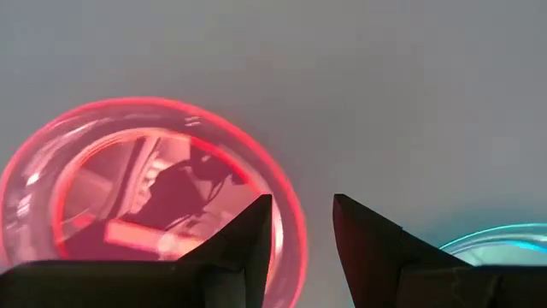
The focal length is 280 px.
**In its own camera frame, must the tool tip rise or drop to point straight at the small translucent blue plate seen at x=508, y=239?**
down

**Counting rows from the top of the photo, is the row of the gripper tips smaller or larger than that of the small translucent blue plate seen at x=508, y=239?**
smaller

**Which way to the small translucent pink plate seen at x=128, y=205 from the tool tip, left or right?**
left

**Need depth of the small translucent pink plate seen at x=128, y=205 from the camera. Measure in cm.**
13.8

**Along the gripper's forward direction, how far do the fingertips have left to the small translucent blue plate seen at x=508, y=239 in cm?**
3.4

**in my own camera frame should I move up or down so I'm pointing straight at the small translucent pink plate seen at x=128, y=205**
down

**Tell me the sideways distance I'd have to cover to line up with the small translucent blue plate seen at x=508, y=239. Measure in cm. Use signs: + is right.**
12.1

